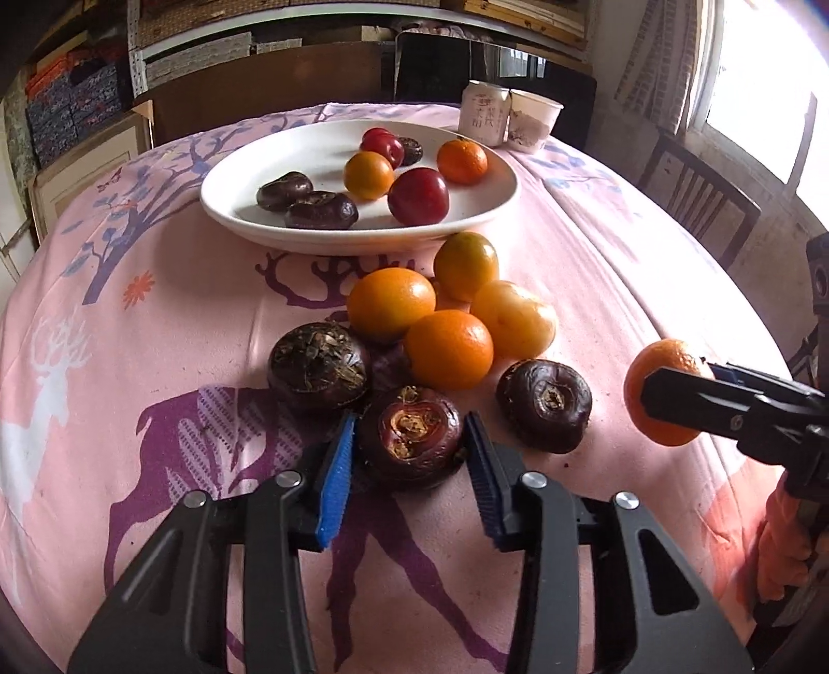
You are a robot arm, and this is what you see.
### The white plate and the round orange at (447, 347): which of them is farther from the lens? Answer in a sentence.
It would be the white plate.

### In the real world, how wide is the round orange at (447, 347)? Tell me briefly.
Around 34 mm, I'd say.

